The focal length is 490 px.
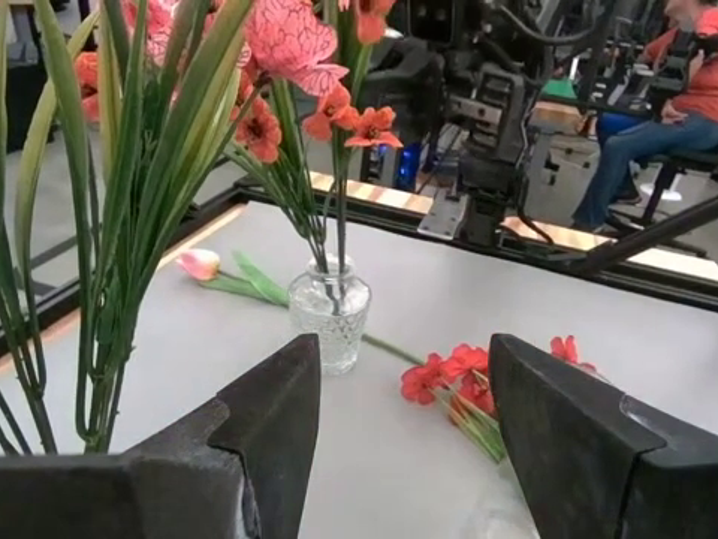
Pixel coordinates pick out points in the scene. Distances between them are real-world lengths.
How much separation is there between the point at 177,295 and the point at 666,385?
51.6 cm

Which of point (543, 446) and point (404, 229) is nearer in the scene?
point (543, 446)

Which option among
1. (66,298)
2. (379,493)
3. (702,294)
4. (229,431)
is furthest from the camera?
(702,294)

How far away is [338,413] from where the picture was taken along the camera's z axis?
41.1 cm

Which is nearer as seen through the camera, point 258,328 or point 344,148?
point 344,148

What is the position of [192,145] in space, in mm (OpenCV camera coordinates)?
(-48, -36, 141)

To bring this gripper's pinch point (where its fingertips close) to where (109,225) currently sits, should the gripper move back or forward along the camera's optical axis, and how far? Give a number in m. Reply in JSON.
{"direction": "forward", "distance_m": 0.029}

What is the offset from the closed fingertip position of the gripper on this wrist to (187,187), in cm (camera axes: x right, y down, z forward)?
(-6.1, -4.4, 3.4)

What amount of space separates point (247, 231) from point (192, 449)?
0.626 meters

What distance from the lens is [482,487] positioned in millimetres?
364

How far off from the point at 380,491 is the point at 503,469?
0.334 feet

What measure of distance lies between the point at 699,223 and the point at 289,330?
19.62 inches

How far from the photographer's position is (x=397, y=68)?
359 millimetres

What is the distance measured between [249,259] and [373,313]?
171 millimetres

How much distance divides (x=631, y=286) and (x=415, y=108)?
0.432 meters

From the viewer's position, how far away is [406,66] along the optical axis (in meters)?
0.360

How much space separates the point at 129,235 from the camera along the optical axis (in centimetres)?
14.2

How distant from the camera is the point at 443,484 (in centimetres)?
36.2

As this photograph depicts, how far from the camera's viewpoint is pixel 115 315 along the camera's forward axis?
0.508 ft

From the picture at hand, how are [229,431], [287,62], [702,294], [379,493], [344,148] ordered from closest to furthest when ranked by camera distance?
[229,431], [287,62], [344,148], [379,493], [702,294]

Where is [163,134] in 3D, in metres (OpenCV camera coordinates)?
(-0.052, -0.036, 0.129)

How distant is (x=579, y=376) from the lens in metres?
0.082

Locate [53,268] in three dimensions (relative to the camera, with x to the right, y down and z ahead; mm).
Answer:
(-1367, -3, 2152)

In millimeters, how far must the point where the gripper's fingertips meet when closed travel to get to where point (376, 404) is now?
331

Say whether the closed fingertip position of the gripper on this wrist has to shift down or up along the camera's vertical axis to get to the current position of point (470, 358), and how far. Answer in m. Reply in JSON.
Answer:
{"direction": "down", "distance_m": 0.055}

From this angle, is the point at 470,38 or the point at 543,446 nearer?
the point at 543,446

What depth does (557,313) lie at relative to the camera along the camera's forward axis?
1.867ft
